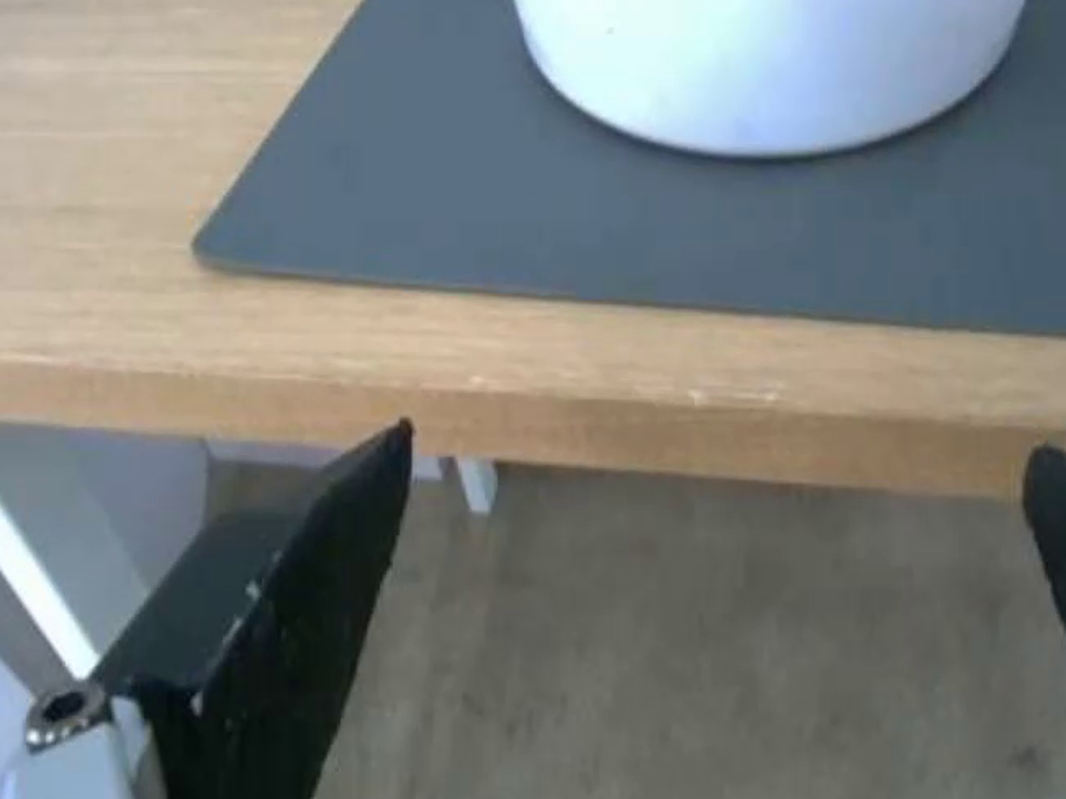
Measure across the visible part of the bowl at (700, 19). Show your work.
Real size ≈ 16.5 cm
Edges: (519, 19), (1019, 19)
Size in pixels = 1019 - 519 = 500 px
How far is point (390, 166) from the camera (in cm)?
26.5
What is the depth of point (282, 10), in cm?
33.7
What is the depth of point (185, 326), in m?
0.230
